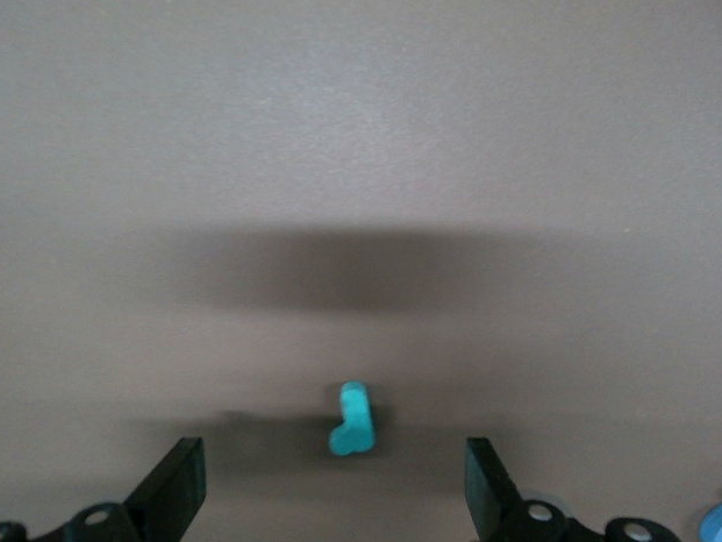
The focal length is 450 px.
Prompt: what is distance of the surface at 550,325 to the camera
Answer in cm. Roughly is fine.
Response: 17

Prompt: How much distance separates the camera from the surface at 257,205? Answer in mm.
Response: 158

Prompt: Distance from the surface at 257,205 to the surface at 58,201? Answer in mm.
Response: 69

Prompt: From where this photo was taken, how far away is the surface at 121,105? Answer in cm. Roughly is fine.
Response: 15

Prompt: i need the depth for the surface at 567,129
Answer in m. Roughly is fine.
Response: 0.16

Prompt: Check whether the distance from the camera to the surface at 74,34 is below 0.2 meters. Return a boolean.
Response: true

